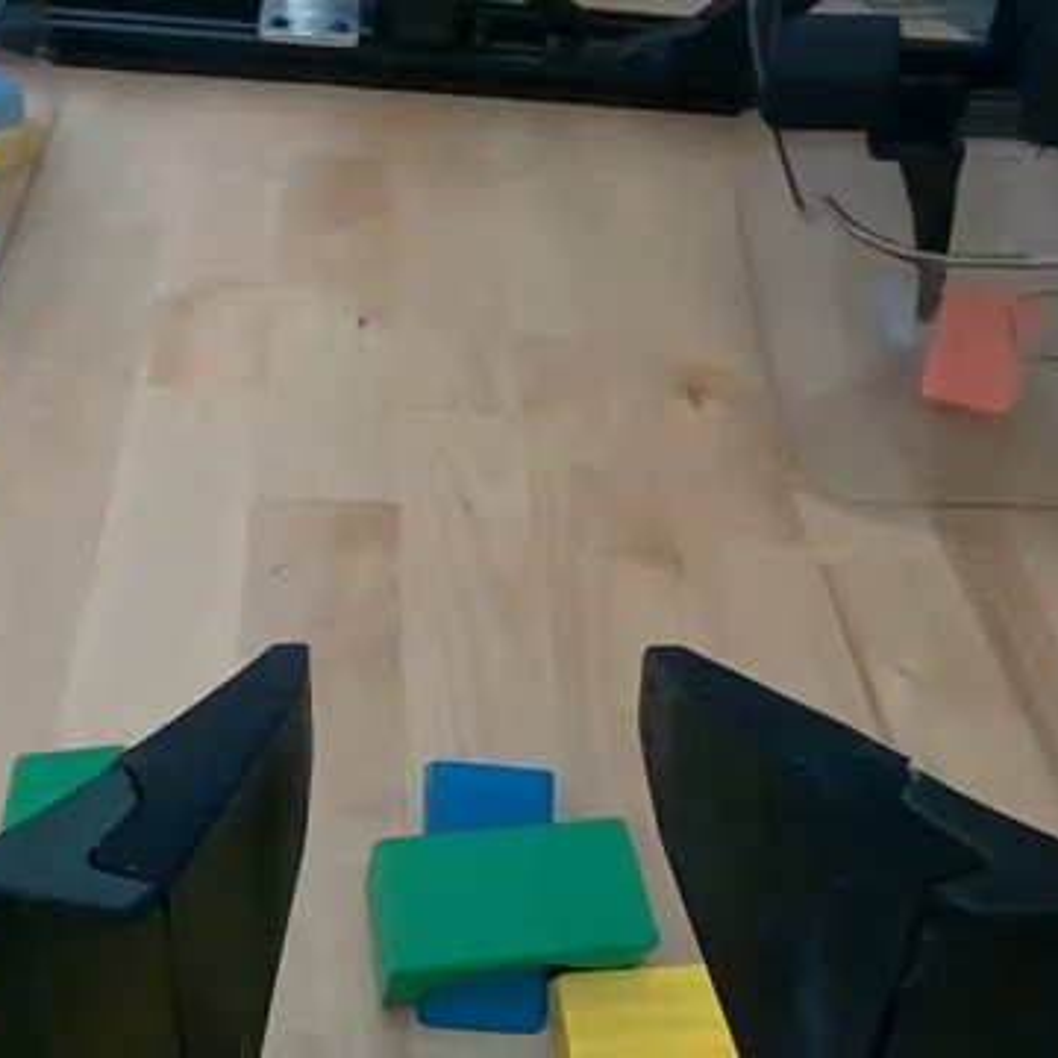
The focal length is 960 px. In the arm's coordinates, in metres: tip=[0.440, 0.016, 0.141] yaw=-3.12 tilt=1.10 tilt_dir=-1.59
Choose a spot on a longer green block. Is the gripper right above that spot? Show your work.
Longer green block: at (515, 897)
Spot straight below the gripper: (384, 1050)
Gap right in the image ≈ 0.027 m
Gap up in the image ≈ 0.024 m
Image right, in the arm's axes = (cos(yaw), sin(yaw)) = (cos(-3.12), sin(-3.12)) = (-1.000, -0.022)
Image up, in the arm's axes = (-sin(yaw), cos(yaw)) = (0.022, -1.000)
Move = gap right * image right + gap up * image up = 0.027 * (-1.000, -0.022) + 0.024 * (0.022, -1.000) = (-0.026, -0.025) m
Goal = tip + move = (0.440, 0.016) + (-0.026, -0.025) = (0.414, -0.009) m
Length of the move = sqrt((-0.026)^2 + (-0.025)^2) = 0.036 m
Lined up (within 0.02 m)? 0.036 >= 0.02, so no
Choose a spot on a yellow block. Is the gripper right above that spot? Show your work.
Yellow block: at (627, 1012)
Spot straight below the gripper: (384, 1050)
Gap right in the image ≈ 0.053 m
Gap up in the image ≈ 0.006 m
Image right, in the arm's axes = (cos(yaw), sin(yaw)) = (cos(-3.12), sin(-3.12)) = (-1.000, -0.022)
Image up, in the arm's axes = (-sin(yaw), cos(yaw)) = (0.022, -1.000)
Move = gap right * image right + gap up * image up = 0.053 * (-1.000, -0.022) + 0.006 * (0.022, -1.000) = (-0.053, -0.007) m
Goal = tip + move = (0.440, 0.016) + (-0.053, -0.007) = (0.387, 0.009) m
Length of the move = sqrt((-0.053)^2 + (-0.007)^2) = 0.053 m
Lined up (within 0.02 m)? 0.053 >= 0.02, so no
